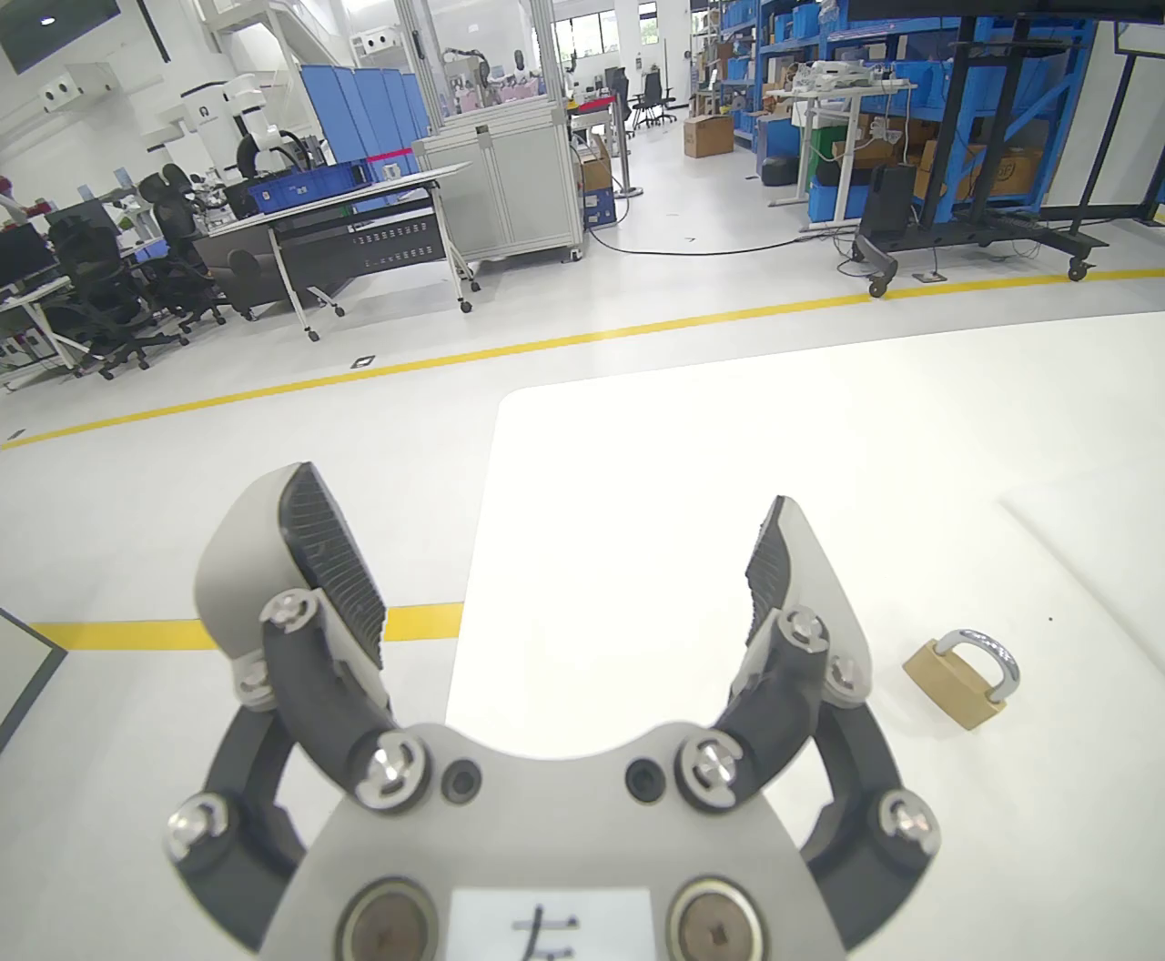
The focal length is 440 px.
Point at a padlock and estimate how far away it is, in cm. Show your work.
Location: (961, 681)
Opposite edges: (934, 640), (1002, 708)
Span in the image = √((1002 - 934)² + (708 - 640)²) = 96 px
Actual span ≈ 4.5 cm
Depth = focal length · actual span / span in the image = 440 · 4.5 / 96 = 20.6 cm
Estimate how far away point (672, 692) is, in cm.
26.9
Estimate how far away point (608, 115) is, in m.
4.255
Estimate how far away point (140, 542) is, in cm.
163.8
